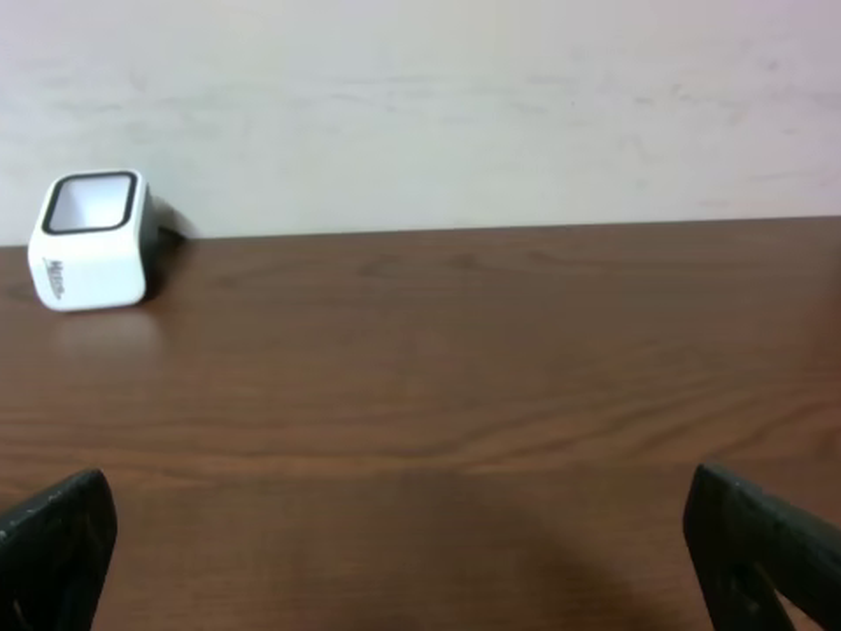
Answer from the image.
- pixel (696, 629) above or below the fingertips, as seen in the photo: below
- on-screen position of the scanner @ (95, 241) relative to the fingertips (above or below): above
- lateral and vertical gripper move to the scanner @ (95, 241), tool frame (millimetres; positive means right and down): -242, 65
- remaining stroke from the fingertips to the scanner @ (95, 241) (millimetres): 365
